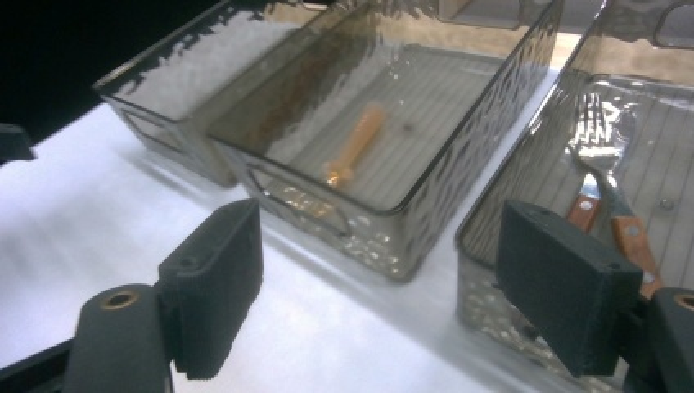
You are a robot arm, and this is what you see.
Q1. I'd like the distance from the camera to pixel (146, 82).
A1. Seen from the camera, pixel (146, 82) lies at a depth of 36.8 cm.

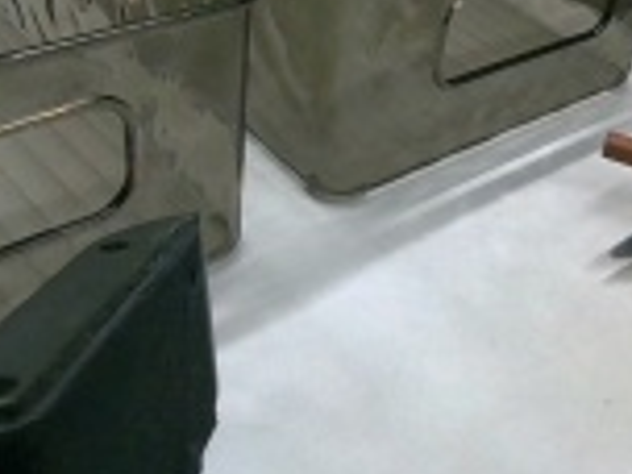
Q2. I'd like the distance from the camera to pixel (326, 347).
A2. Seen from the camera, pixel (326, 347) lies at a depth of 22.8 cm.

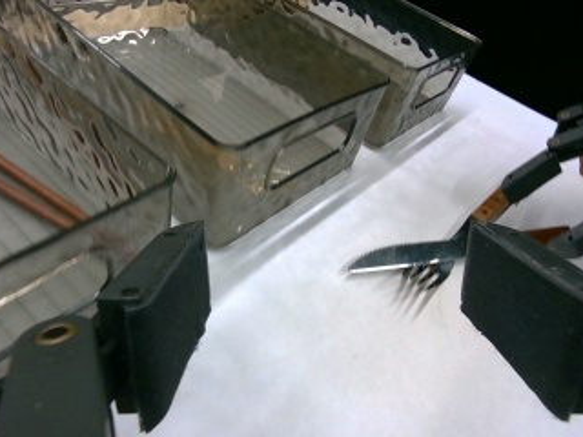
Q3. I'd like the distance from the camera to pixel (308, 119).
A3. Seen from the camera, pixel (308, 119) lies at a depth of 21.3 cm.

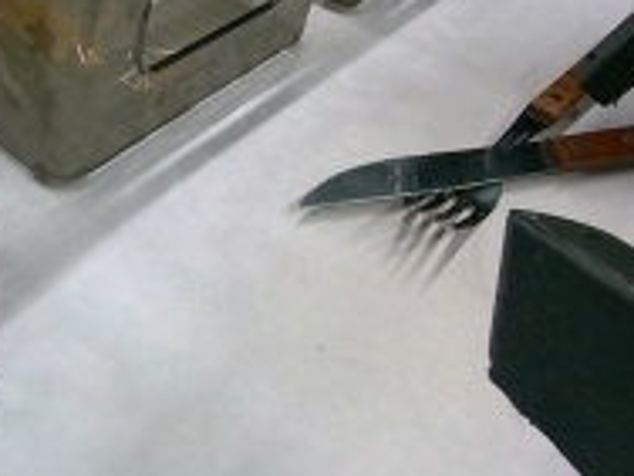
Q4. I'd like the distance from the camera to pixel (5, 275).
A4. Seen from the camera, pixel (5, 275) lies at a depth of 20.4 cm.

